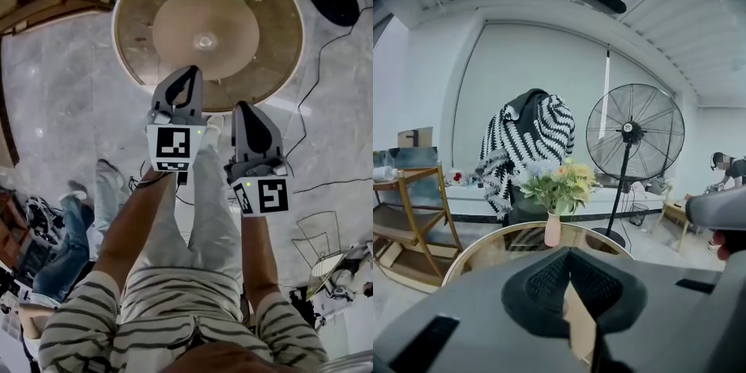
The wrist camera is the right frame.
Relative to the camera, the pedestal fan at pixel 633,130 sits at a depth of 0.739 m.
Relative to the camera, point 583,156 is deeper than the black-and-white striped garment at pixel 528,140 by 0.754 m.
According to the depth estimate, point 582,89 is 1.175 m from the camera.
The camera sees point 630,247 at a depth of 1.023 m.
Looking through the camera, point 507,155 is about 0.631 m away.
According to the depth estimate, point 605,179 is 1.718 m from the camera.
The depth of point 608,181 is 1.749 m.
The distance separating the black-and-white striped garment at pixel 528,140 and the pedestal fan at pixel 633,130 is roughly 0.735 m.
